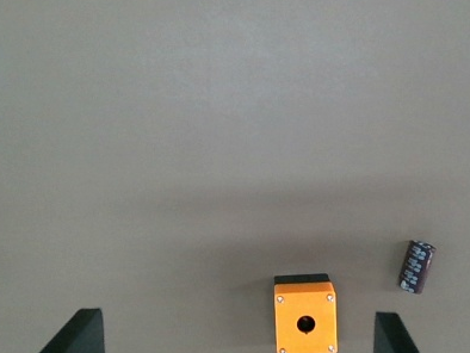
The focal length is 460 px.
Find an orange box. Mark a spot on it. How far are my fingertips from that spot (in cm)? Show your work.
Where the fingertips would meet: at (243, 323), depth ≈ 16.4 cm
Orange box: at (303, 297), depth ≈ 54.6 cm
Forward = object depth - fingertip depth = 54.6 - 16.4 = 38.2 cm
Right of the fingertips ≈ 4.6 cm
Down from the fingertips ≈ 10.8 cm
Distance = √(forward² + right² + down²) = √(38.2² + 4.6² + 10.8²) = 40.0 cm
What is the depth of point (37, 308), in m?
0.603
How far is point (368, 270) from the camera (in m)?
0.605
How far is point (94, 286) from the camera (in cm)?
60.1
